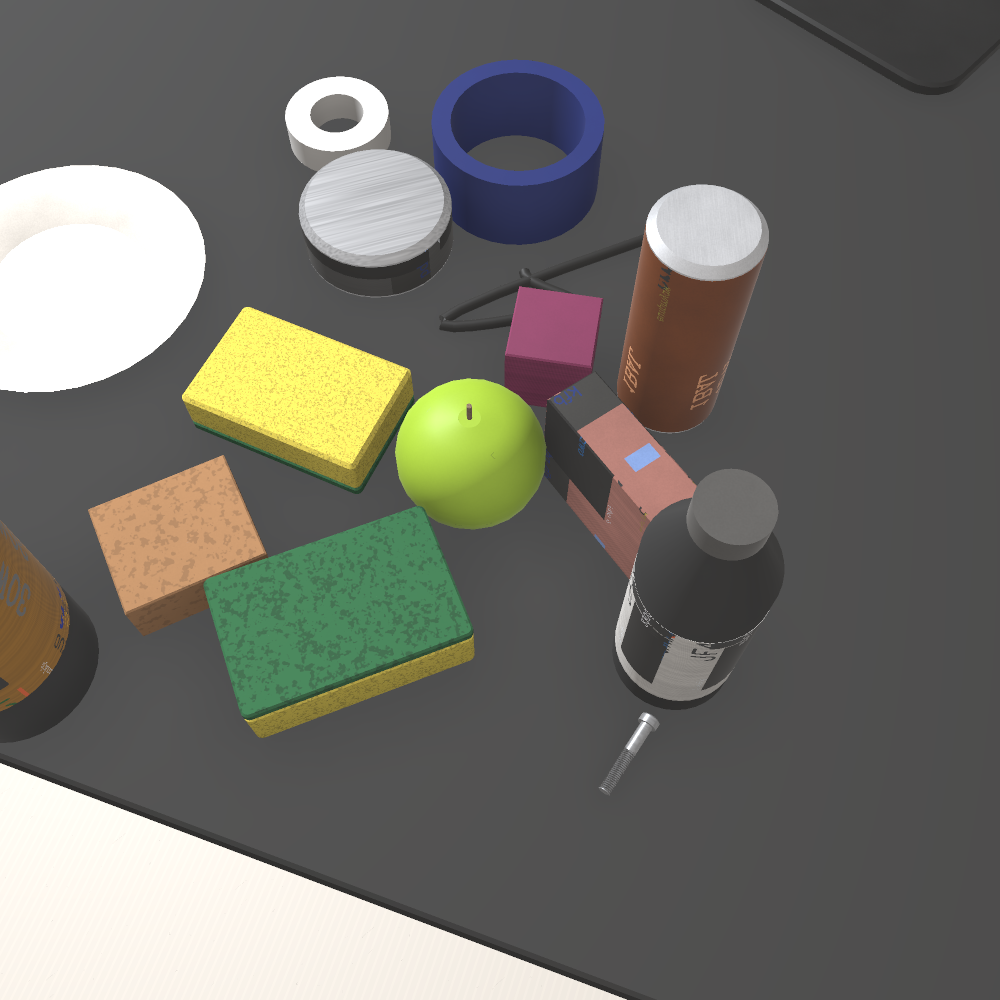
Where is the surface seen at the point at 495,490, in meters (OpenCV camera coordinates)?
(-0.002, -0.004, 0.495)

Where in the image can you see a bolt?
[629,751]

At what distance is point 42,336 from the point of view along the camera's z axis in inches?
23.28

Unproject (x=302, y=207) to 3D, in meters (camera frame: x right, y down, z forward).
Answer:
(-0.109, -0.162, 0.596)

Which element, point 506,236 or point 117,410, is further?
point 506,236

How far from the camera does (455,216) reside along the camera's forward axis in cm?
62.9

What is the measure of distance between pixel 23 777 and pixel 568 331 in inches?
44.92

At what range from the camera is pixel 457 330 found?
59.4cm

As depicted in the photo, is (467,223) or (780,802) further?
(467,223)

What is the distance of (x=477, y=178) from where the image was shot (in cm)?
58.7

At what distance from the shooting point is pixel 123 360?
572 millimetres

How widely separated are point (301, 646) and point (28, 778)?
3.537 feet

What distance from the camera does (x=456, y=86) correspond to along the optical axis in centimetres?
61.8

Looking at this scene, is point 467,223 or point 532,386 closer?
point 532,386

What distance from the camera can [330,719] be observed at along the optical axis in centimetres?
49.8

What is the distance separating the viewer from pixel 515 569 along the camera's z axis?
53.3 centimetres

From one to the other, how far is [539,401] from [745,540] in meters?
0.22

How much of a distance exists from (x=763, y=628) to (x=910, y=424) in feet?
0.48
